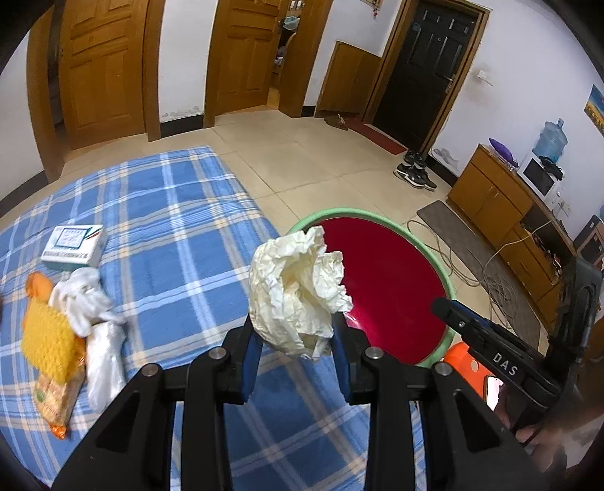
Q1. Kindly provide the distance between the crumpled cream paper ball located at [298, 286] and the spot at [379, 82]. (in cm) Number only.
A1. 290.2

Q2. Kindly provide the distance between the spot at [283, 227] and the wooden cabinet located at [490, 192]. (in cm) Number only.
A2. 150.5

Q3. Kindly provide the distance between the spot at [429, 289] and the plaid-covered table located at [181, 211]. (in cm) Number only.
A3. 35.1

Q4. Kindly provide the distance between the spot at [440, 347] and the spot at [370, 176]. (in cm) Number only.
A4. 152.5

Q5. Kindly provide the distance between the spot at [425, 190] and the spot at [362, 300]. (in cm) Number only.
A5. 161.4

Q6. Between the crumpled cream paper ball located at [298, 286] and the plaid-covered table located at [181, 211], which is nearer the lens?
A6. crumpled cream paper ball

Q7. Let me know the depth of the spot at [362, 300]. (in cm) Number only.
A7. 46.6

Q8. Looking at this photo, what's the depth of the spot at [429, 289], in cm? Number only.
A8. 30.5

